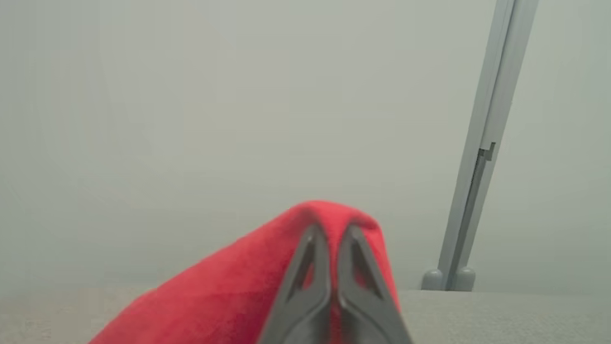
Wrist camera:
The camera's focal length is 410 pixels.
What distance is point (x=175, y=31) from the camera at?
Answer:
65.2 centimetres
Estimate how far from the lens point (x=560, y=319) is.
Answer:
43.8 centimetres
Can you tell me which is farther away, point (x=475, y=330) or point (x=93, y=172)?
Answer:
point (x=93, y=172)
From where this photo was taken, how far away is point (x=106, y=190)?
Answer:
72.6 centimetres
